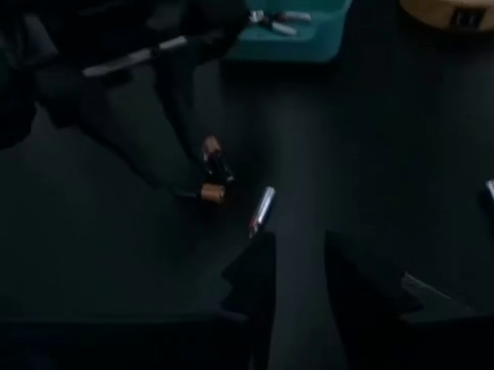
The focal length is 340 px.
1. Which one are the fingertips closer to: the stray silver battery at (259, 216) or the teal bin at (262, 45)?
The stray silver battery
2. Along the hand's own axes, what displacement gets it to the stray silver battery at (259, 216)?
1.5 cm left, 5.9 cm down, 14.3 cm forward
